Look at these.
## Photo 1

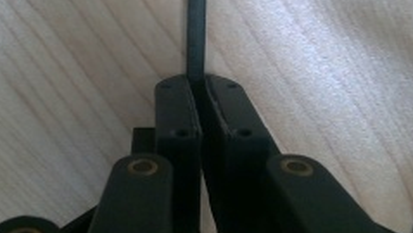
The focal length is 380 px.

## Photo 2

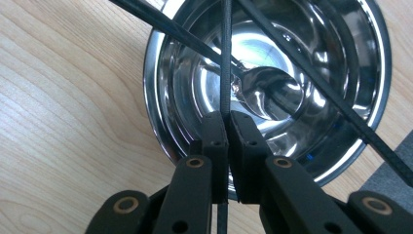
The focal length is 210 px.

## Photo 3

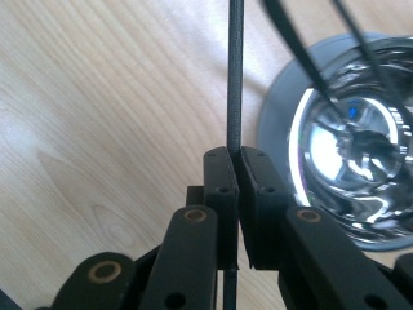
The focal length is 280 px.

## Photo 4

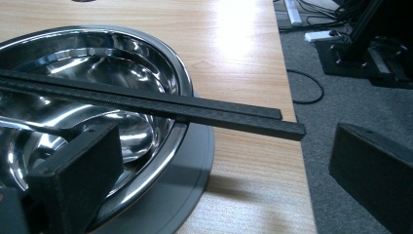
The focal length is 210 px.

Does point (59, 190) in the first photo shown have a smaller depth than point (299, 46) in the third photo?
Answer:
Yes.
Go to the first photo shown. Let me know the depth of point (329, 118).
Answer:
0.114 m.
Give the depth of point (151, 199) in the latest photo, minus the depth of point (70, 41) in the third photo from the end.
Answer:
-0.024 m.
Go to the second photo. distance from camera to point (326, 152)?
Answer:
0.121 m.
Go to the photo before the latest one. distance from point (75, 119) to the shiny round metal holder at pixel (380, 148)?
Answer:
0.226 m.
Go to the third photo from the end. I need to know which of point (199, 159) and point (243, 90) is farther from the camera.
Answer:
Point (243, 90).
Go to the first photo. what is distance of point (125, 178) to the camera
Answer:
0.067 m.
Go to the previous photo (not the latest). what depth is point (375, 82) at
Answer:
0.199 m.
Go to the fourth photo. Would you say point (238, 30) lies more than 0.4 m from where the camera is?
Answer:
No.
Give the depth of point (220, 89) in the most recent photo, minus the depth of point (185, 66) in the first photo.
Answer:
0.076 m.
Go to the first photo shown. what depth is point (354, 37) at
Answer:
0.107 m.
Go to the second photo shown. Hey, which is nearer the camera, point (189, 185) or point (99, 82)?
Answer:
Point (189, 185).
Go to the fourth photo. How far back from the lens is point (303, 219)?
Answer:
0.119 m.
